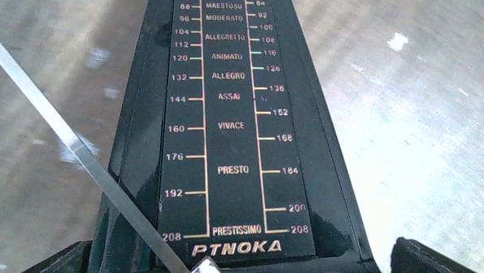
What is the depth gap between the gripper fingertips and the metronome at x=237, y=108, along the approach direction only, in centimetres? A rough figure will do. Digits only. 3
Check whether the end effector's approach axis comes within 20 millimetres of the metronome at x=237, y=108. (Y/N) N
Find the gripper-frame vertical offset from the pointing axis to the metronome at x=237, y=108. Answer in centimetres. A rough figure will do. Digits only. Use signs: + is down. -4
